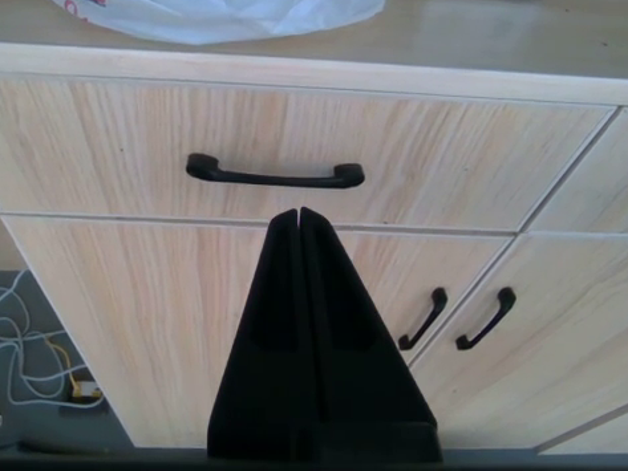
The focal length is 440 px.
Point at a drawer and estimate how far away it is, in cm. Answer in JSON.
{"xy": [80, 143], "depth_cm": 26.7}
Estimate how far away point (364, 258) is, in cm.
36.6
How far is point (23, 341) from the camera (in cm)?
109.5
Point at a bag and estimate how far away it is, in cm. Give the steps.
Position in the image: (195, 19)
Endpoints: (82, 19), (365, 19)
Size in the image = 365 - 82 = 283 px
Real size ≈ 15.7 cm
Depth = focal length · real size / size in the image = 440 · 15.7 / 283 = 24.4 cm
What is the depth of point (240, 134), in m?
0.263
